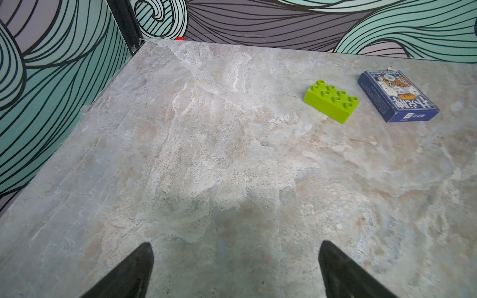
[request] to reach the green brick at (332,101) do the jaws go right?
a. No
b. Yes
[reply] b
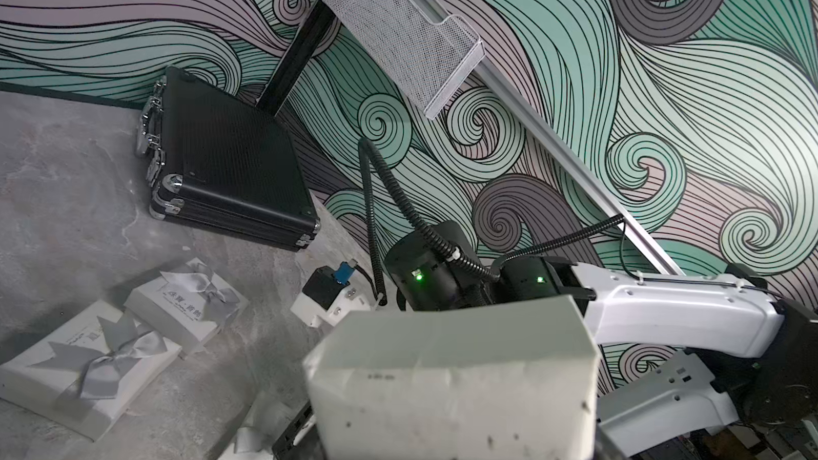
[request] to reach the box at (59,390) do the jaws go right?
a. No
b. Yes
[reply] a
